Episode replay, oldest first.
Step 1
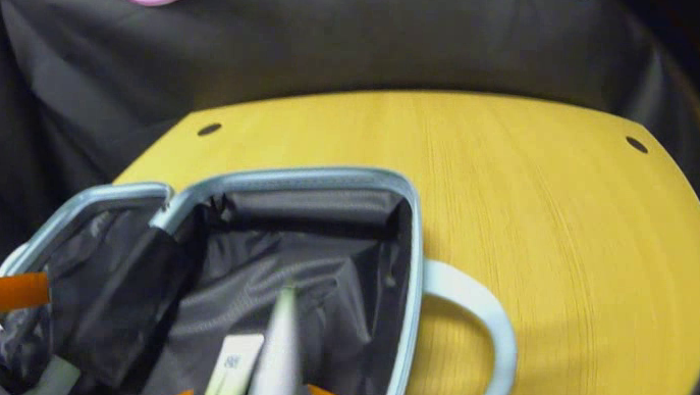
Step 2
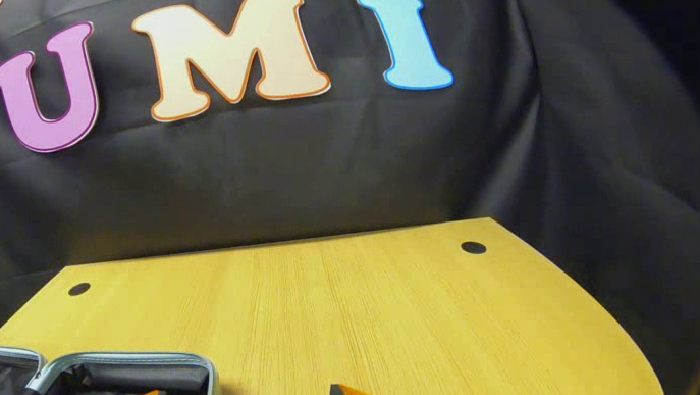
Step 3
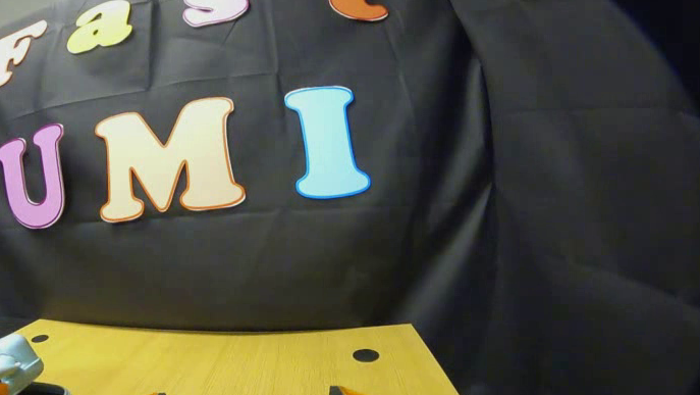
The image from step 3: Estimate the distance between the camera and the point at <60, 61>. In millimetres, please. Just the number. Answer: 601
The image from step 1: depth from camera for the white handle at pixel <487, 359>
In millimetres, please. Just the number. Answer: 216
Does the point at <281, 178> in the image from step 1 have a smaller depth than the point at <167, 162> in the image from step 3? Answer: yes
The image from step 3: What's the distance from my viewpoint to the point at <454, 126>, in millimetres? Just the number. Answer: 866
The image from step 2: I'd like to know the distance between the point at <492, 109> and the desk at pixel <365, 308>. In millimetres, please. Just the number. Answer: 678
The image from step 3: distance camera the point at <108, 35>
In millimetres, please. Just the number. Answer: 649
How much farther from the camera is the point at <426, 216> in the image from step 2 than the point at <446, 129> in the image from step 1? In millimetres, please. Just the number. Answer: 291
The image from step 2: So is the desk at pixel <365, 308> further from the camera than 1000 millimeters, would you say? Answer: no
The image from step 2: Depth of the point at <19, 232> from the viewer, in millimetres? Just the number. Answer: 457
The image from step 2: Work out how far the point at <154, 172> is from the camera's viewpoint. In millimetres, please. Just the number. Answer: 566
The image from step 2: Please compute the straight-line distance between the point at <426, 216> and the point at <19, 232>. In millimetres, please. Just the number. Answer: 1001
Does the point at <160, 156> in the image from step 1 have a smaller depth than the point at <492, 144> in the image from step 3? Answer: yes
